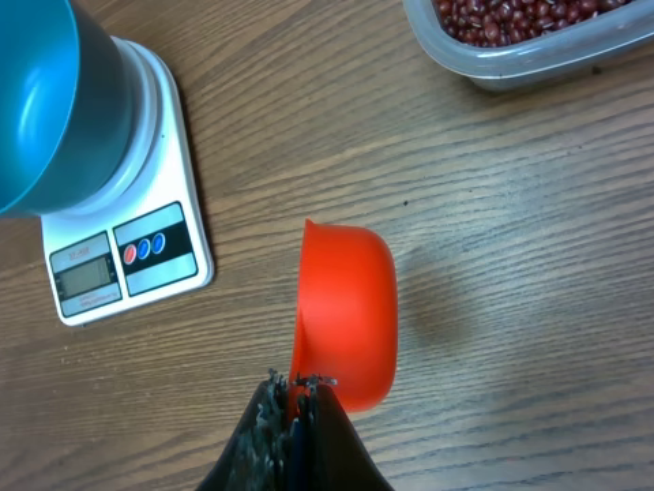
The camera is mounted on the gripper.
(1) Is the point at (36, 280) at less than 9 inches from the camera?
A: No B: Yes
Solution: A
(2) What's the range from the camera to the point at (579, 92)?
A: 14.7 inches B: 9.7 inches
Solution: B
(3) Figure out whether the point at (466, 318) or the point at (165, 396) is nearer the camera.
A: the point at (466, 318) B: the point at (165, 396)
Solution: A
